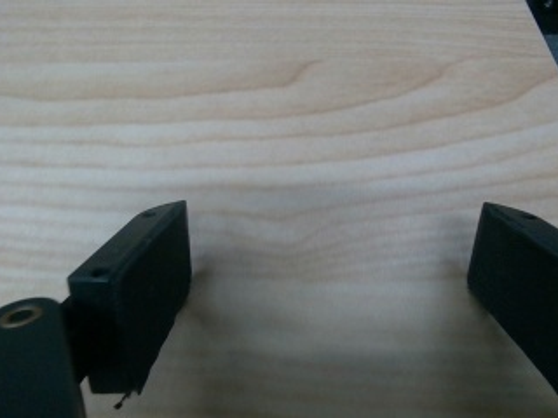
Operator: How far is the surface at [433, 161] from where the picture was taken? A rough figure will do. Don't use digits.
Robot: five inches
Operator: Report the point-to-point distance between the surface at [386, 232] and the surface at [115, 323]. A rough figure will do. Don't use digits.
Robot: three inches
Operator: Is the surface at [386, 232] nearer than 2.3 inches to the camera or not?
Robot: no
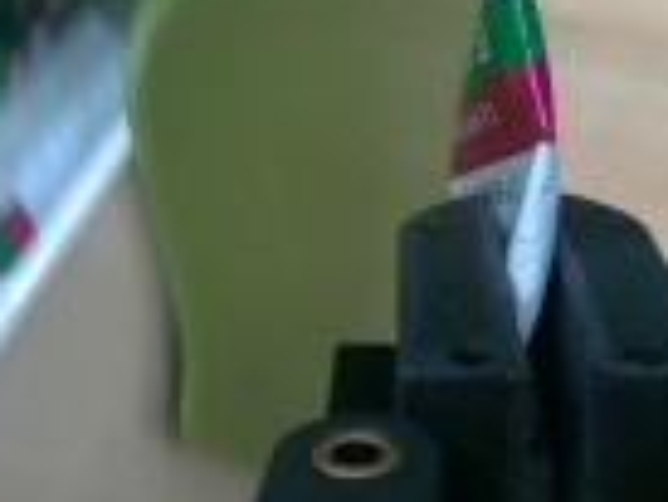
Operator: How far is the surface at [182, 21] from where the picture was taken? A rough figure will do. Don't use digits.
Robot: five inches
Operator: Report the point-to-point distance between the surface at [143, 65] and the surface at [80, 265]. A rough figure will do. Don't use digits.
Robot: one inch
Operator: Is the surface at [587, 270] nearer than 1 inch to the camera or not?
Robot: no
